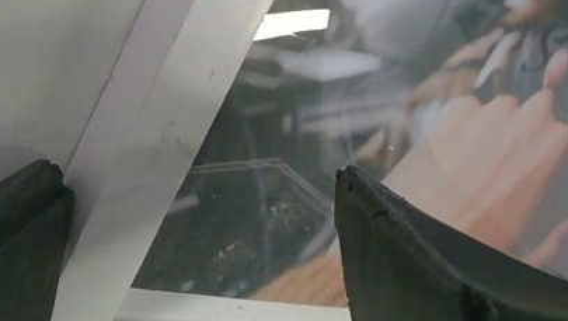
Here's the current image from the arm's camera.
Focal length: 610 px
Q1. how much deeper in the frame is the surface at 305,178 than the surface at 9,103
Roughly is fine.
A1. 7 centimeters

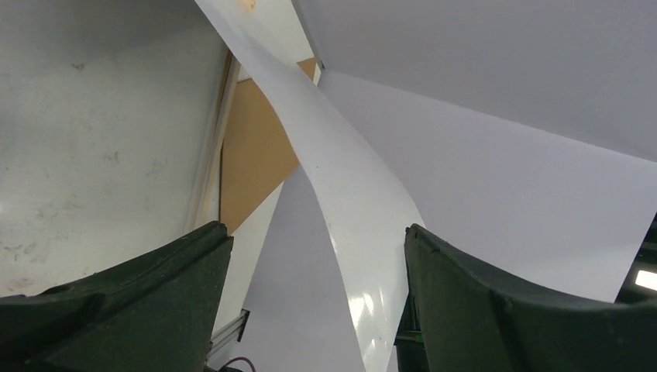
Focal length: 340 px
Q2. how much deeper in the frame is the surface at 468,42 than the surface at 183,148
Roughly is fine.
A2. 16 centimeters

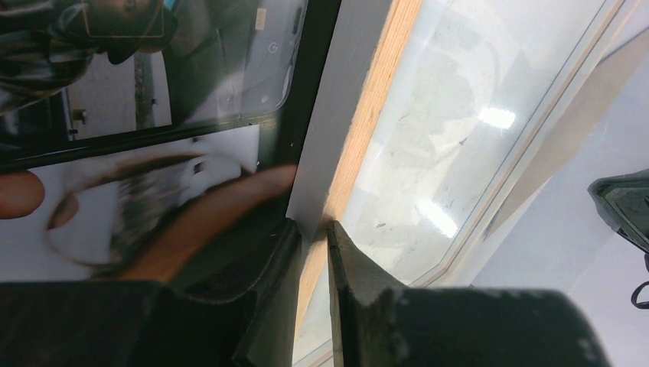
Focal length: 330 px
Q3. how much deeper in the frame is the surface at 644,162 than the surface at 134,34
Roughly is fine.
A3. 61 centimeters

